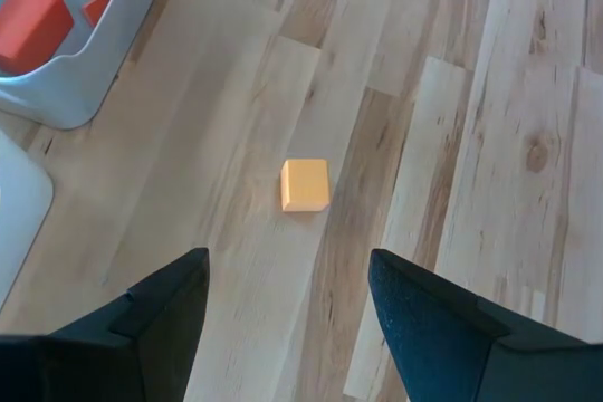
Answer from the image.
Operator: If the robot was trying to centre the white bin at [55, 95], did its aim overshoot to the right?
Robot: yes
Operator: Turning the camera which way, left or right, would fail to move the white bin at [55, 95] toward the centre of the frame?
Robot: right
